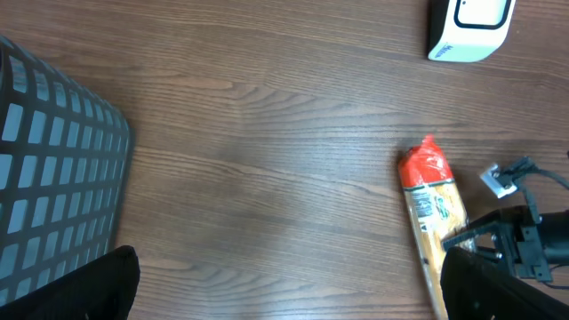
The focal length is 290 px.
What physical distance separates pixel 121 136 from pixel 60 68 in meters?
0.188

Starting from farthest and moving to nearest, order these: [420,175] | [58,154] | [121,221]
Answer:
1. [121,221]
2. [420,175]
3. [58,154]

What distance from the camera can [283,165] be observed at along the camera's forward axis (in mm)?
446

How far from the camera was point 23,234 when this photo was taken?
23.9cm

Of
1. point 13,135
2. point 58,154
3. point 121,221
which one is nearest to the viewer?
point 13,135

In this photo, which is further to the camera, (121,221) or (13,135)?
(121,221)

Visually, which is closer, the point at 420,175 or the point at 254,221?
the point at 420,175

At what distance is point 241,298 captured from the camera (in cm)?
43.6

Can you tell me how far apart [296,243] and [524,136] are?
39.9 centimetres

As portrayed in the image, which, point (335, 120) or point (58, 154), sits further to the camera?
point (335, 120)

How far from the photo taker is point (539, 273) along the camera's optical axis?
0.313m

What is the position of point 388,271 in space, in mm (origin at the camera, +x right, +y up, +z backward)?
(156, -169, -441)

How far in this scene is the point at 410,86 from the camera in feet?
1.490

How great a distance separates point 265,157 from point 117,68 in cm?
27.1

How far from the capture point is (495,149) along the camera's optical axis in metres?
0.451

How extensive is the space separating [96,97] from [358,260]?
0.418 metres

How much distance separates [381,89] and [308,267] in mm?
299

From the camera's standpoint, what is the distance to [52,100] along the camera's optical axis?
0.244 meters

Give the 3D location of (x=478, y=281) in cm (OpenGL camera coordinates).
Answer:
(5.1, -3.2, -7.6)

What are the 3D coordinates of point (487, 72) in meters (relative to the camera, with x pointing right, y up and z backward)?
(0.322, 0.142, -0.457)

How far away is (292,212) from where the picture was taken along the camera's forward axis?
443 mm

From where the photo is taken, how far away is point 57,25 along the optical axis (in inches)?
17.78

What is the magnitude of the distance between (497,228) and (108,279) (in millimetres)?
412
